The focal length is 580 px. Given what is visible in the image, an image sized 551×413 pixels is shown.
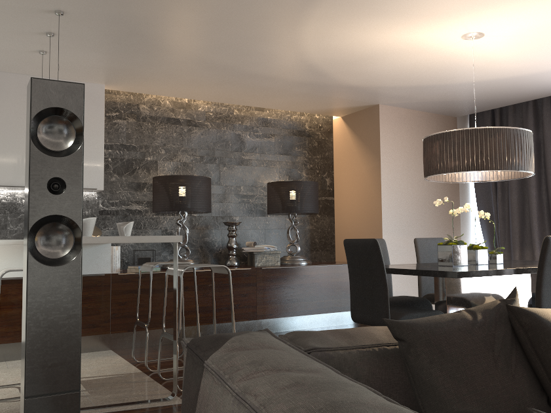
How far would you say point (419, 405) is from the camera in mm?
1544

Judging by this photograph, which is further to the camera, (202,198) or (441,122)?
(441,122)

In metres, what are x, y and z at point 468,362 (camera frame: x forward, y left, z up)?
(1.53, -0.52, -0.42)

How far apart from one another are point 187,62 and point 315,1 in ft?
5.42

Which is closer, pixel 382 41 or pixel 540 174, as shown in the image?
pixel 382 41

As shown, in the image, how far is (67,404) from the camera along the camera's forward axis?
3.58 ft

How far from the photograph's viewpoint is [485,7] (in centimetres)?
376

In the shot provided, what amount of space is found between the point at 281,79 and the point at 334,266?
217 centimetres

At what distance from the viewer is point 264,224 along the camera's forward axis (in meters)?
6.82

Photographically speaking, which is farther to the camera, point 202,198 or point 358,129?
point 358,129

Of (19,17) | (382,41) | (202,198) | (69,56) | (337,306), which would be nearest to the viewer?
(19,17)

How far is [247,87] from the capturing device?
19.0ft

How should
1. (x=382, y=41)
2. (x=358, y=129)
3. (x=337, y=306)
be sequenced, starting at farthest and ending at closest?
(x=358, y=129), (x=337, y=306), (x=382, y=41)

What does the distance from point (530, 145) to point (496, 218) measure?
3.17 m

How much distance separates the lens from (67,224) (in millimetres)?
1121

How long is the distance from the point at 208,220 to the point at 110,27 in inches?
108

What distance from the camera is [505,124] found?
22.8 ft

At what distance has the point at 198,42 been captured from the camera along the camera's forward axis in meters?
4.49

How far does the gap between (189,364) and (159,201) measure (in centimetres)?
436

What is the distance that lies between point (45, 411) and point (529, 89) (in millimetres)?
5917

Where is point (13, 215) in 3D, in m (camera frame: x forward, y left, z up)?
(5.60, 2.45, -0.08)

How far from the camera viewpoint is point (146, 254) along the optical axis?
617 cm

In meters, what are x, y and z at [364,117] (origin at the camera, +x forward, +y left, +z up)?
(6.75, -1.06, 1.06)
